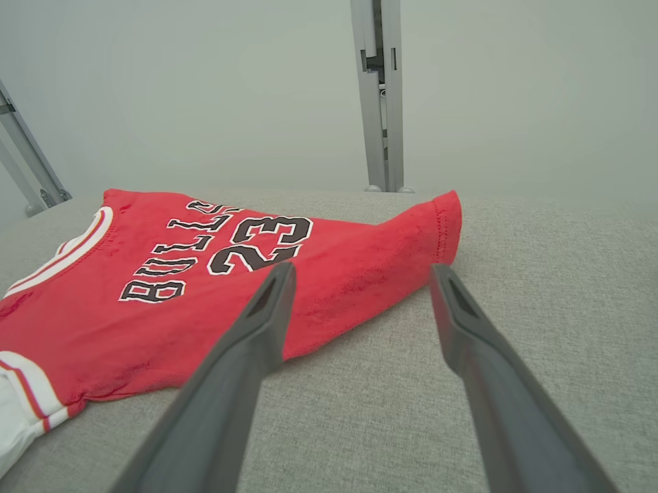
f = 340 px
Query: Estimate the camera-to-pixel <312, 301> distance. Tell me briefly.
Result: Close to 21.5 cm.
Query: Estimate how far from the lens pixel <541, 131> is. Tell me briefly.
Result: That's 57.1 cm.
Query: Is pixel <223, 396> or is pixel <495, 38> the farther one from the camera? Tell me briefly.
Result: Pixel <495, 38> is further away.
